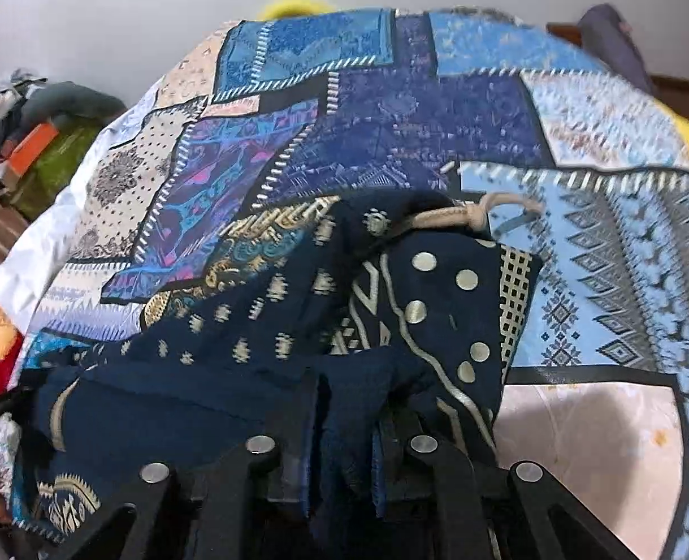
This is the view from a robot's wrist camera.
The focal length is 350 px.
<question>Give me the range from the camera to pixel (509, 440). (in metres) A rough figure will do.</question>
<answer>0.12 metres.</answer>
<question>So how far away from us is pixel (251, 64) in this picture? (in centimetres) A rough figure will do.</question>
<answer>It's about 41 centimetres away.</answer>
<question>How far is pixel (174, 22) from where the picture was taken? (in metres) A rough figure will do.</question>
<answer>Looks like 0.93 metres.</answer>
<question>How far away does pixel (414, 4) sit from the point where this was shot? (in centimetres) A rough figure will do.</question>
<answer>About 90 centimetres.</answer>
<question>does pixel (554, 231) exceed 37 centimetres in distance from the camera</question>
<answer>No.</answer>
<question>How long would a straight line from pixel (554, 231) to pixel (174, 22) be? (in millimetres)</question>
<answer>Around 1435 millimetres, point to point.</answer>
